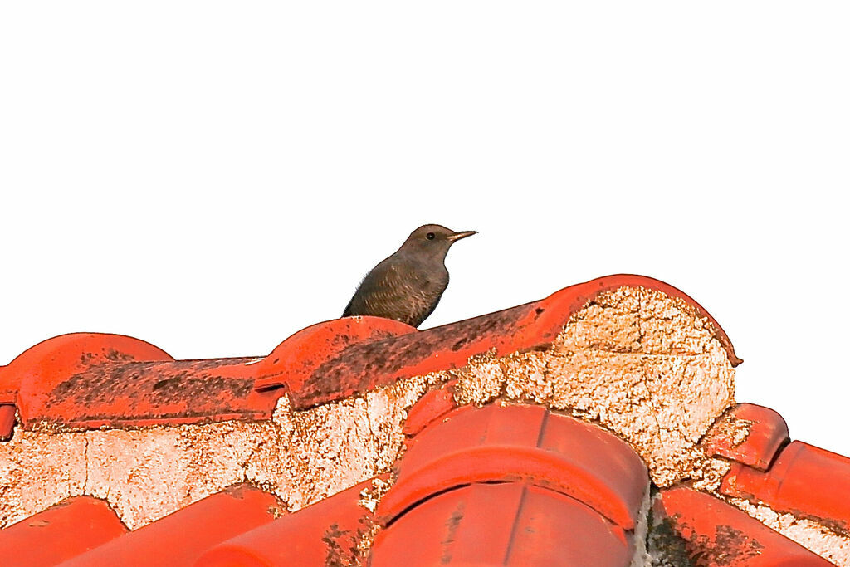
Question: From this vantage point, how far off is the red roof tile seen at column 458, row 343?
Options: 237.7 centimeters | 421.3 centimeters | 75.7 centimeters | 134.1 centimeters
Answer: 134.1 centimeters

